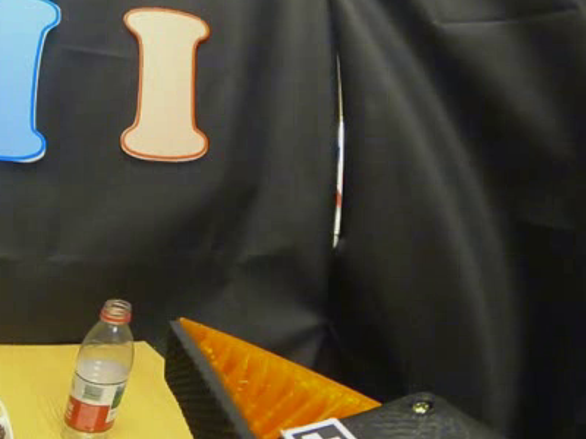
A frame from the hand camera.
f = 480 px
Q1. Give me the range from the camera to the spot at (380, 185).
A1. 93.9 cm

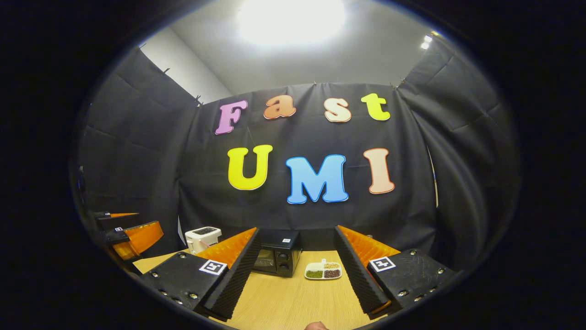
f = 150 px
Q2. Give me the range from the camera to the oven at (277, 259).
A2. 45.1 cm

